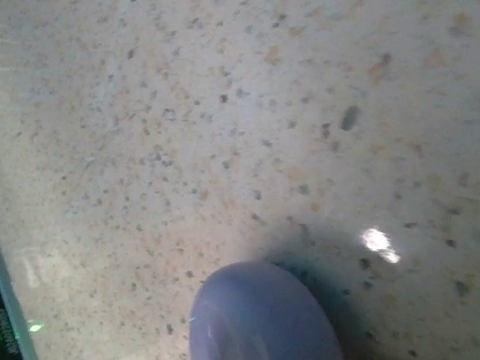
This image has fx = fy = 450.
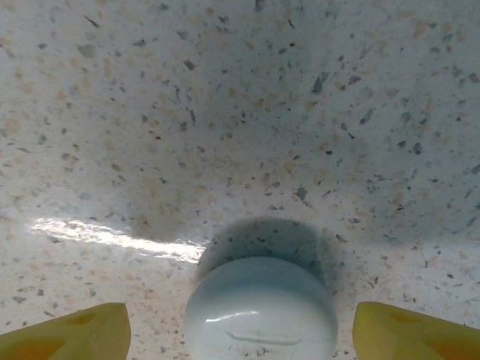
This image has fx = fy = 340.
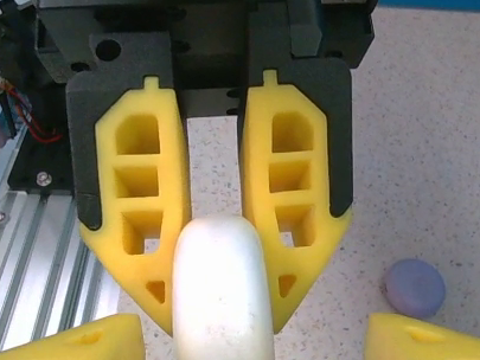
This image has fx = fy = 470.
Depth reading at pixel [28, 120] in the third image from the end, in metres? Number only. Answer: 0.264
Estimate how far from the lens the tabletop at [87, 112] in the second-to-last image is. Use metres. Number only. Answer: 0.097
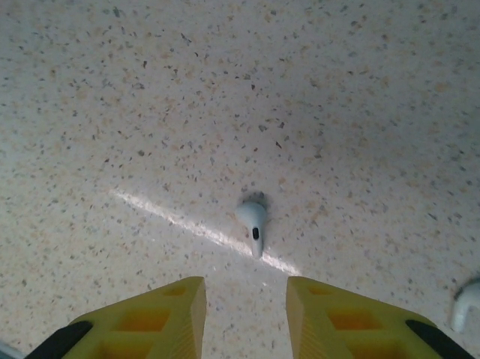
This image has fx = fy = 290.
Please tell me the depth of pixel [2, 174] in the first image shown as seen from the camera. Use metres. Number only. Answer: 0.330
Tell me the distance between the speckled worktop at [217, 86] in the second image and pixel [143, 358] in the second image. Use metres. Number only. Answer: 0.109
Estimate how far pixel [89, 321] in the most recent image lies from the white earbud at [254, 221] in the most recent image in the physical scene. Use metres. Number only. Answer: 0.097
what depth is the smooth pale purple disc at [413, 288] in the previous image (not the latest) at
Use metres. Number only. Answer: 0.380
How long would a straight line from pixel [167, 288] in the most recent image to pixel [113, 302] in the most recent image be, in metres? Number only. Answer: 0.144
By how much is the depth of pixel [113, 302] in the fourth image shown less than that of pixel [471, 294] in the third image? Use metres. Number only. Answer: 0.202
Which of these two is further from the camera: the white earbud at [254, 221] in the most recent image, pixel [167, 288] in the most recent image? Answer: white earbud at [254, 221] in the most recent image
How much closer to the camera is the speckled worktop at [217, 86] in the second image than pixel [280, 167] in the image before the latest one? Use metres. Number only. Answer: 0.022
